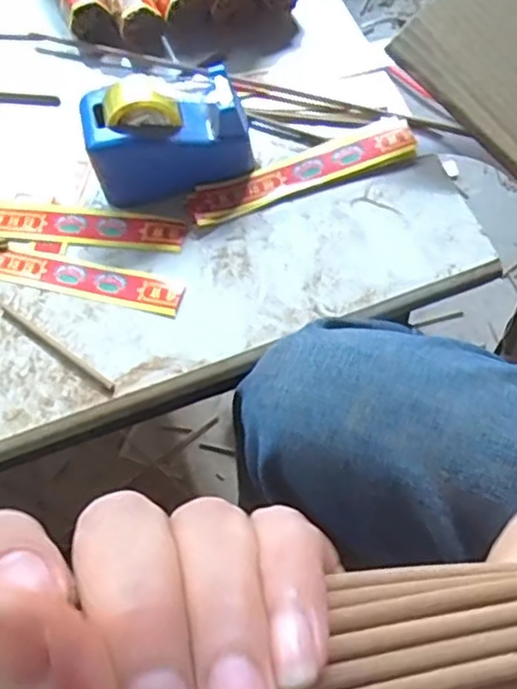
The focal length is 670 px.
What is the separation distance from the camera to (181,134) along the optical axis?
1.377 feet

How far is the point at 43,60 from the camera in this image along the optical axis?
51.5 centimetres

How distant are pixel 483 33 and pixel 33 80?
12.42 inches

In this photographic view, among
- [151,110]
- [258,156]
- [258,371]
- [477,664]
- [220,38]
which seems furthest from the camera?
[220,38]

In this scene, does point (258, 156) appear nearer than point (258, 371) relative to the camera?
No

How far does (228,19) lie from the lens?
0.500 meters

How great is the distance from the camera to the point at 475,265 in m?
0.401

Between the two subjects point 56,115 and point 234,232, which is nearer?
point 234,232

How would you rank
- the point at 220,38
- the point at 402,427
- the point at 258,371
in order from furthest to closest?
the point at 220,38, the point at 258,371, the point at 402,427

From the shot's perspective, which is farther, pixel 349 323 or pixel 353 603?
pixel 349 323

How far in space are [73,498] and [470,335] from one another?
21.18 inches

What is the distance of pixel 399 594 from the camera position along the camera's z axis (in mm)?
132

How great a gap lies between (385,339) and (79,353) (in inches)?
7.16

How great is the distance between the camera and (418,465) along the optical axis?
0.309 m

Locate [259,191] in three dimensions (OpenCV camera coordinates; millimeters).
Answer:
(1, -99, 442)

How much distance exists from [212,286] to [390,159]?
0.143 meters

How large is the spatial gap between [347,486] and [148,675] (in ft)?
0.765

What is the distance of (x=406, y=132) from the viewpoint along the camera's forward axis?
1.456 feet

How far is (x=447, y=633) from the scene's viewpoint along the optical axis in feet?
0.414

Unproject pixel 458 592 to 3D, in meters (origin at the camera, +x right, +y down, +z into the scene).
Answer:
(0.041, 0.051, 0.134)

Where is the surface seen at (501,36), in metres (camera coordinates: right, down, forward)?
(0.157, -0.199, 0.439)

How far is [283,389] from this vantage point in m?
0.335

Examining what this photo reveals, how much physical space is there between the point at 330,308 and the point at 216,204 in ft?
0.343
